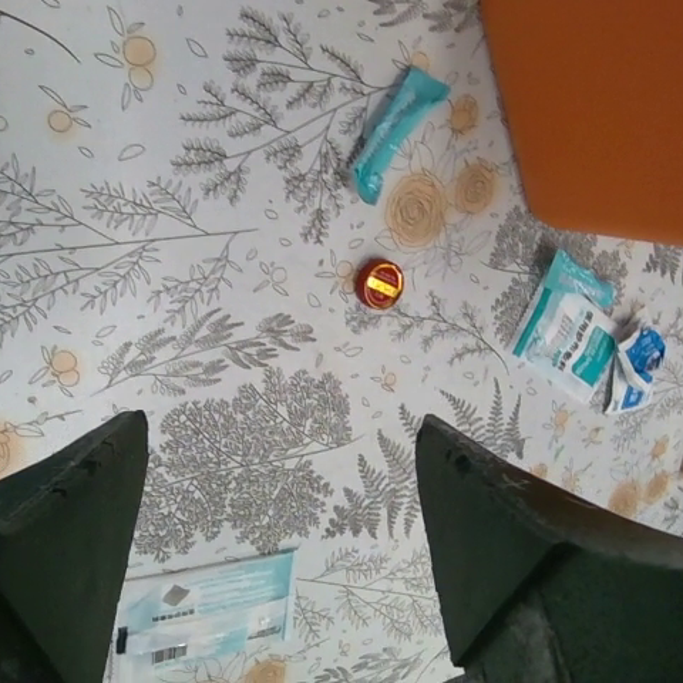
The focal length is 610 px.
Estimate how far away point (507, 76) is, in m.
0.31
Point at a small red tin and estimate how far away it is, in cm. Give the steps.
Position in the image: (382, 278)
Endpoints: (368, 306), (390, 262)
Size in pixels = sqrt((390 - 368)^2 + (306 - 262)^2) = 49 px
Physical size: about 2.5 cm
Distance from the camera = focal length * physical size / size in pixels = 610 * 2.5 / 49 = 31.1 cm
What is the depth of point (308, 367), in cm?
31.8
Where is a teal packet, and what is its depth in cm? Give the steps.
Position in the image: (423, 91)
Endpoints: (359, 195), (431, 77)
Size in pixels = sqrt((431 - 359)^2 + (195 - 77)^2) = 138 px
Physical size: about 6.9 cm
Distance from the camera = focal length * physical size / size in pixels = 610 * 6.9 / 138 = 30.5 cm
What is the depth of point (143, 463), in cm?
14.5
